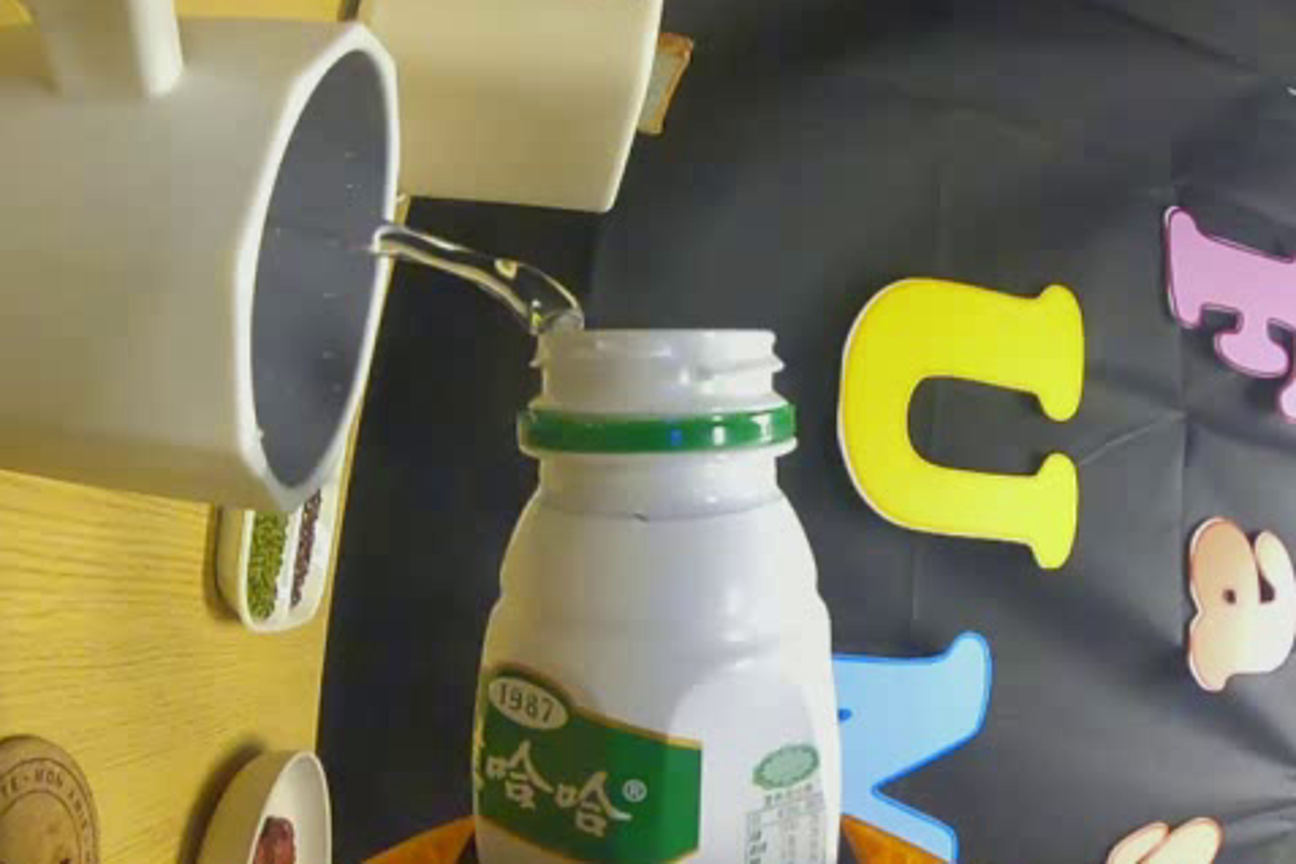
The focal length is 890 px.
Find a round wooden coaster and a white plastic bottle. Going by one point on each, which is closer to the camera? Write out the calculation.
Round wooden coaster: at (14, 821), depth ≈ 17.5 cm
White plastic bottle: at (656, 748), depth ≈ 10.4 cm
Comparison: 10.4 < 17.5
Answer: white plastic bottle
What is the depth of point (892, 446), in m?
0.85
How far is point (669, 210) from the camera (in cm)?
83.7
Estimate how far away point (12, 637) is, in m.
0.19
